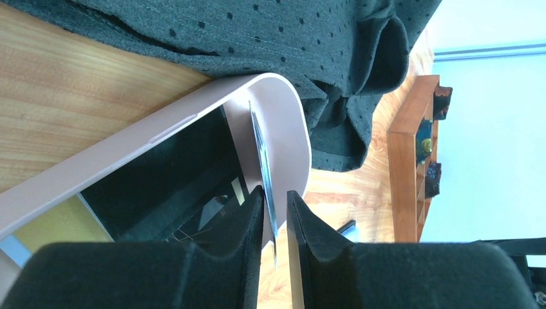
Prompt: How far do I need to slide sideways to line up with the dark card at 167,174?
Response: Best guess: 5.7 cm to the left.

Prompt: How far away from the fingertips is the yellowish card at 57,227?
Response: roughly 9.8 cm

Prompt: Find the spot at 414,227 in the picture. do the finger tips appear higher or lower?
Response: In the picture, the finger tips appear higher than the spot at 414,227.

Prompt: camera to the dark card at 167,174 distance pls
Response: Somewhere near 14.5 cm.

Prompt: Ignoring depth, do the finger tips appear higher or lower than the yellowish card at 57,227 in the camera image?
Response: The finger tips are higher in the camera image.

